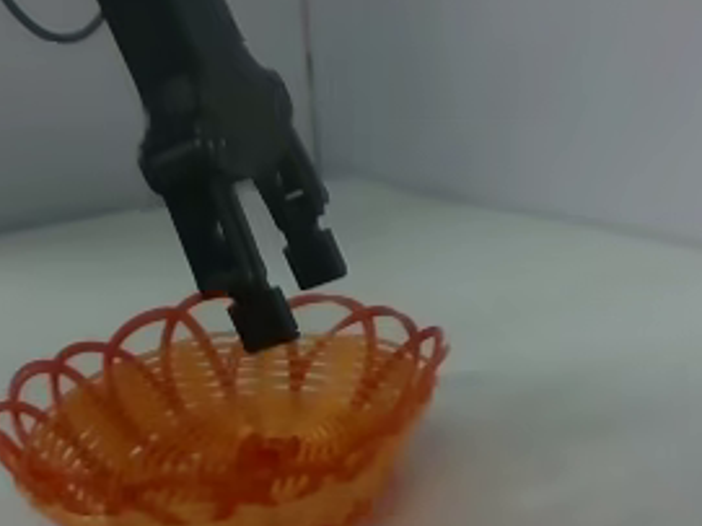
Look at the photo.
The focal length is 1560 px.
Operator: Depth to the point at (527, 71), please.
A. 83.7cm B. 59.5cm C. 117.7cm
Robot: A
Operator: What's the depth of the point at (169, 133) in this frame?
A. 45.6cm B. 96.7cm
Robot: A
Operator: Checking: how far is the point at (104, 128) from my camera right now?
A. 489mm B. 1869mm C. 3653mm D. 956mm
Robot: D
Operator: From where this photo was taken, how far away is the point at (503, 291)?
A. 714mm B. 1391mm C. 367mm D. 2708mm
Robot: A
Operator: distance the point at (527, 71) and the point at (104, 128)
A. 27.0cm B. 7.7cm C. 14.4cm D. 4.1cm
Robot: A
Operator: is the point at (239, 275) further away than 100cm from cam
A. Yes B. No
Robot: B
